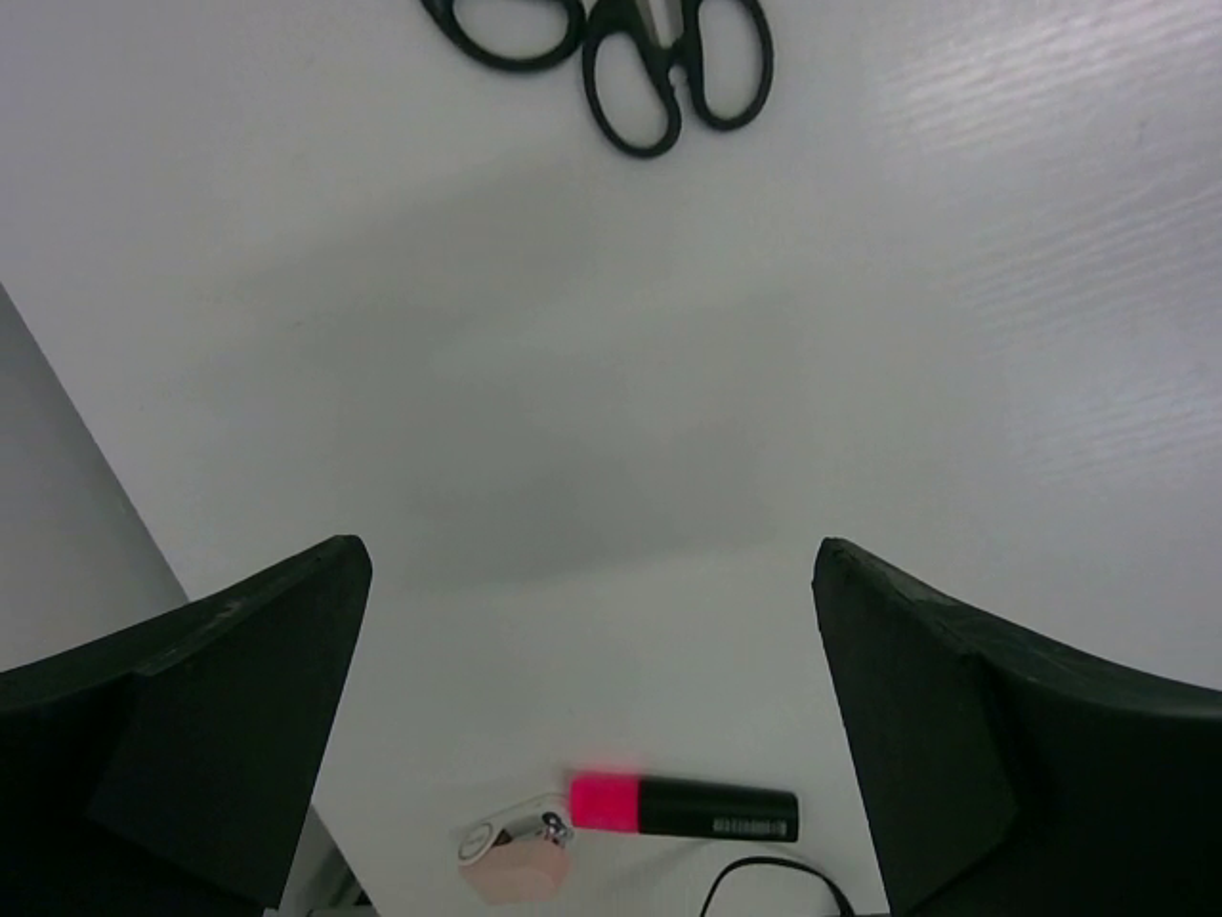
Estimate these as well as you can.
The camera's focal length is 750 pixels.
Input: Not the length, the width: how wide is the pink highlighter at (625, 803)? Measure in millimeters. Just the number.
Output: 25
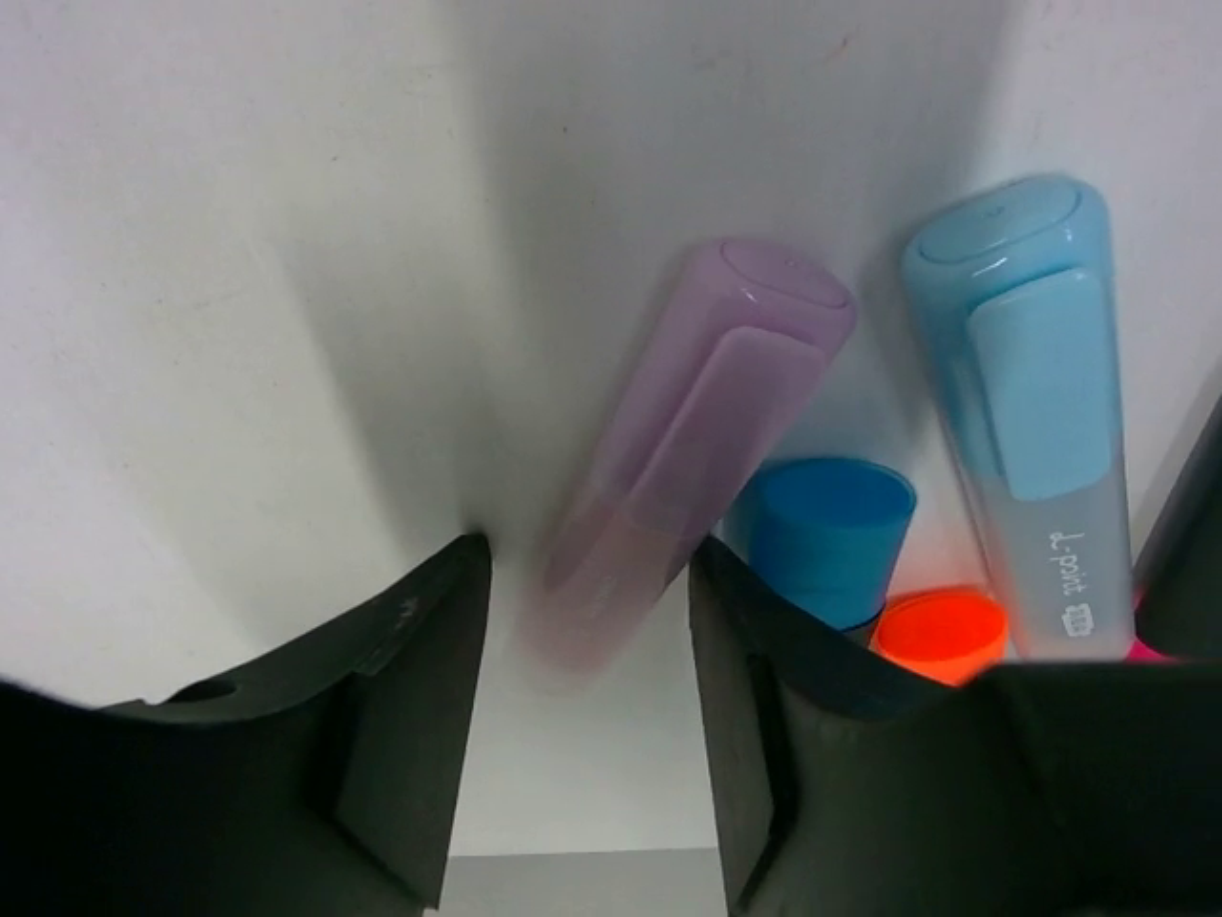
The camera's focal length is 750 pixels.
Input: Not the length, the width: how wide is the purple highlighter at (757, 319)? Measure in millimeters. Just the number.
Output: 23
